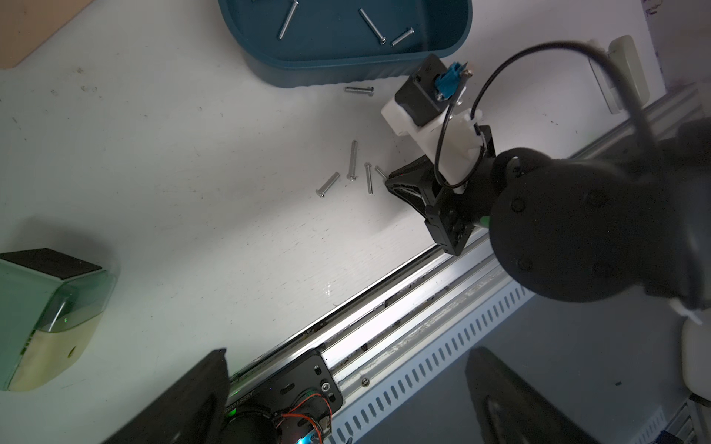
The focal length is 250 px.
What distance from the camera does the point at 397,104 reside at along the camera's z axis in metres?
0.192

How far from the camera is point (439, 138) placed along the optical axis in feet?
0.612

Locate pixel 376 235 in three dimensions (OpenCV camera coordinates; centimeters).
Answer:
(3.0, 1.9, 30.3)

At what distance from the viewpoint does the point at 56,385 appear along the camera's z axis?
0.717 ft

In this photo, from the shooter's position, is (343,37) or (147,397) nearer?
(147,397)

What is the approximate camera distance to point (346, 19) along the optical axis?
0.289 metres

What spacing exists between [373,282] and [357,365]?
93 mm

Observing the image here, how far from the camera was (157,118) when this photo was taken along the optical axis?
0.782 ft

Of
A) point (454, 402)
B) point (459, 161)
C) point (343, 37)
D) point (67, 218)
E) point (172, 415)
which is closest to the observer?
point (172, 415)

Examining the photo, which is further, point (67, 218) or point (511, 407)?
point (67, 218)

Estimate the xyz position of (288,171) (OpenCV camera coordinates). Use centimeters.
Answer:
(-6.9, -4.9, 27.3)

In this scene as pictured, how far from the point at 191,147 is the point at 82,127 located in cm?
8.7

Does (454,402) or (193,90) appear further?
(454,402)

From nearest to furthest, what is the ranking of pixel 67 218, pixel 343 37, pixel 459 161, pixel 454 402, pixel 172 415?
pixel 172 415 → pixel 459 161 → pixel 67 218 → pixel 343 37 → pixel 454 402

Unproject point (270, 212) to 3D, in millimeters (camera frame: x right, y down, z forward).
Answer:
(-88, -6, 268)

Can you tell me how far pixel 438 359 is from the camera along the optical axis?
326 millimetres

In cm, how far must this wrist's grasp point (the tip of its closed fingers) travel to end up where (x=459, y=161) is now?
16.0

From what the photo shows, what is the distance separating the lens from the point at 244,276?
26.2cm

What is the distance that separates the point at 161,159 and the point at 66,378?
20.0 cm

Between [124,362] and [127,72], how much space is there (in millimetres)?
254

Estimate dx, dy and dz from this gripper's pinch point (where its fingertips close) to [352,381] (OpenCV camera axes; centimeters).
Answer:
(0.1, 12.9, 19.8)

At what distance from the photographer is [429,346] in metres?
0.321

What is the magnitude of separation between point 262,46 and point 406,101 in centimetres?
17.8

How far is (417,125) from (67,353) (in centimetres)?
31.9

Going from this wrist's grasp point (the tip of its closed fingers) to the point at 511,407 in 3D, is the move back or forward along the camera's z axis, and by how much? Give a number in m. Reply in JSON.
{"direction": "back", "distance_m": 0.024}

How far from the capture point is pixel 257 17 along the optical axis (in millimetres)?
261

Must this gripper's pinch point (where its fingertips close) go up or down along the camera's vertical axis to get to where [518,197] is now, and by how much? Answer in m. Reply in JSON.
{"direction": "up", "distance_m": 0.061}
